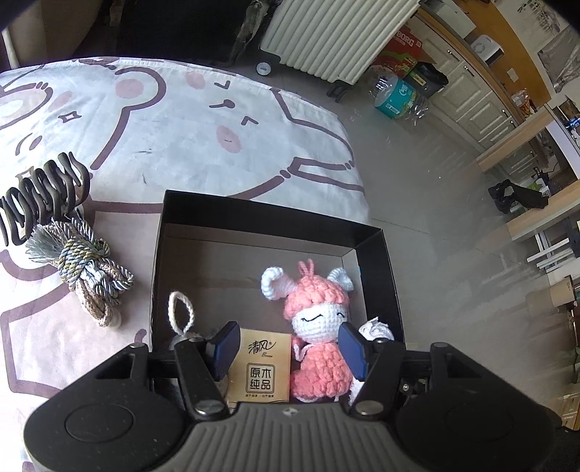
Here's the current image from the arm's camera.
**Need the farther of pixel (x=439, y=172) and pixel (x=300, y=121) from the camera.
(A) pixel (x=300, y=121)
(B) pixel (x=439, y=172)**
B

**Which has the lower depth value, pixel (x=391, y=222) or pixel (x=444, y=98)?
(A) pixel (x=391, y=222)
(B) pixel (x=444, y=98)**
A

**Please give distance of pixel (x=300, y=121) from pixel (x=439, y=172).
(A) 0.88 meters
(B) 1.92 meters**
A

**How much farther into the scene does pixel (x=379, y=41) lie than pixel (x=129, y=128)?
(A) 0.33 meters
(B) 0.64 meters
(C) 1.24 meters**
A

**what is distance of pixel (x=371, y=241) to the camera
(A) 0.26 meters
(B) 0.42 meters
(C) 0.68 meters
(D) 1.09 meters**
A

